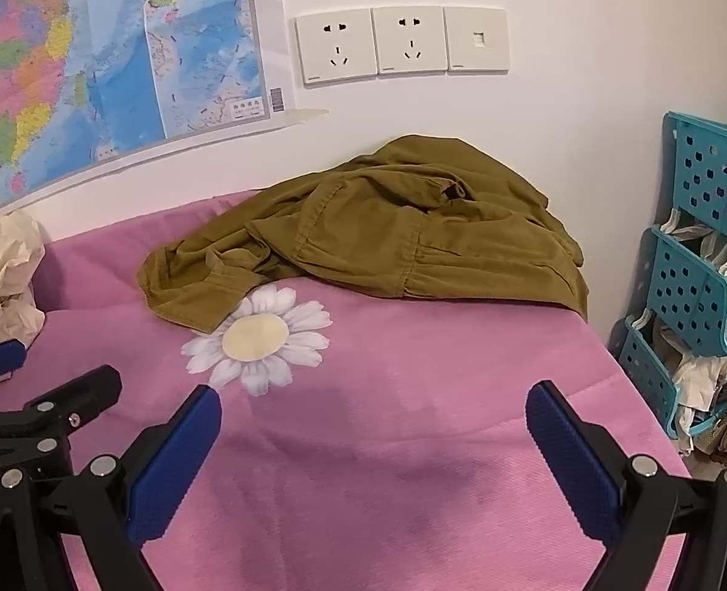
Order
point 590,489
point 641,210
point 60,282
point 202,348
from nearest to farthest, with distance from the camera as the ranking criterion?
point 590,489 → point 202,348 → point 60,282 → point 641,210

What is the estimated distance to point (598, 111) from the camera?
407 millimetres

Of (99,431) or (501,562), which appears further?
(99,431)

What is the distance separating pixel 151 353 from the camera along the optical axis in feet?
0.912

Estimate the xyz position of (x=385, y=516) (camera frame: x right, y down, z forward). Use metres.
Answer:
(0.010, 0.108, 0.163)

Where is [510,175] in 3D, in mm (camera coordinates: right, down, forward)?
(169, -136, 395)

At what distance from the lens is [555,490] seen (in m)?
0.156

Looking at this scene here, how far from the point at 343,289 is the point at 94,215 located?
0.370 meters

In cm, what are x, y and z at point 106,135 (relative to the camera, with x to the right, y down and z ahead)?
(-31.4, -18.9, 35.0)

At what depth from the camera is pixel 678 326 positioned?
0.448m

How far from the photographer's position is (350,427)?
208 mm

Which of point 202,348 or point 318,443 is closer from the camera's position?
point 318,443

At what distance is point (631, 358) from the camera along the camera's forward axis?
583mm

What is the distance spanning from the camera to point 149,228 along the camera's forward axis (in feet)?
1.341

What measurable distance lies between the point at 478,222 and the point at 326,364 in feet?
0.558

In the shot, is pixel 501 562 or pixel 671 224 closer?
pixel 501 562

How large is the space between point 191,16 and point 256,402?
1.273 ft

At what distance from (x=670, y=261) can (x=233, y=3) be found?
68.9cm

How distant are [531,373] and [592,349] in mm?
52

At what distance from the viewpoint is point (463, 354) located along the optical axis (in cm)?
24.1

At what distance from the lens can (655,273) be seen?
497 millimetres

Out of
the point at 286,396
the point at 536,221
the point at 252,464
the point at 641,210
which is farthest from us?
the point at 641,210

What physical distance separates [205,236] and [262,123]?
0.460 feet
